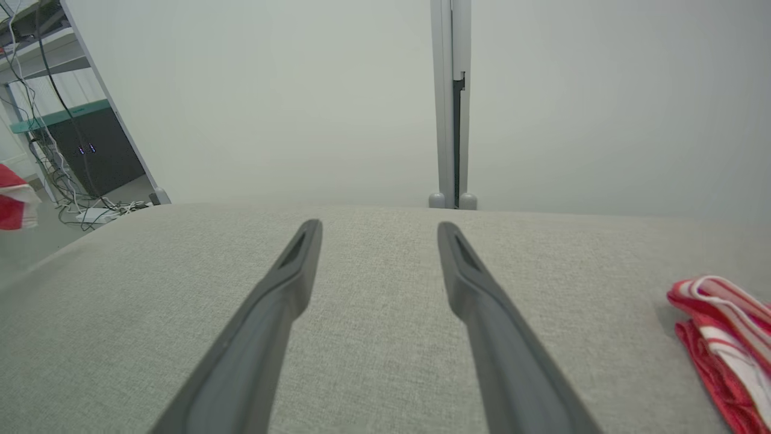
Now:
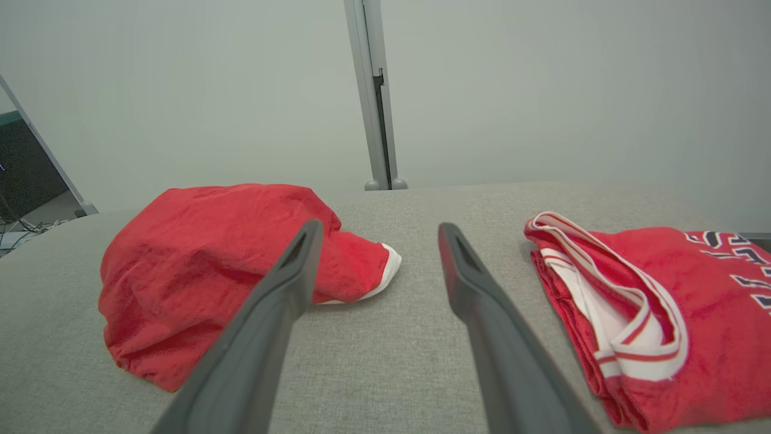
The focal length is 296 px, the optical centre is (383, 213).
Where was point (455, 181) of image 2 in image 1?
[532, 202]
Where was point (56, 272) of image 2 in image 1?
[121, 266]
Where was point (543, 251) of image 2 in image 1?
[705, 330]
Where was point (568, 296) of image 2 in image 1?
[748, 403]
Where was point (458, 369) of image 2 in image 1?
out of view
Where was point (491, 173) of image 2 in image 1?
[577, 197]
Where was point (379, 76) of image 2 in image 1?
[460, 80]
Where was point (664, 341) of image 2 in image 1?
out of view
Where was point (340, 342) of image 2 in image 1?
[427, 419]
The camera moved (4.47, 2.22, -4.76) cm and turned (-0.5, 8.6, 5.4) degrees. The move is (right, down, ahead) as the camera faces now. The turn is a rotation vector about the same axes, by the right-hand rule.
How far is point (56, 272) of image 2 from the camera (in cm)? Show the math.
Match in image 1: (121, 266)
Lens distortion: too large to triangulate
Depth ≈ 37.1 cm
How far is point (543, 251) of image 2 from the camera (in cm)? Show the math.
Match in image 1: (705, 330)
Lens distortion: too large to triangulate
Depth ≈ 25.3 cm
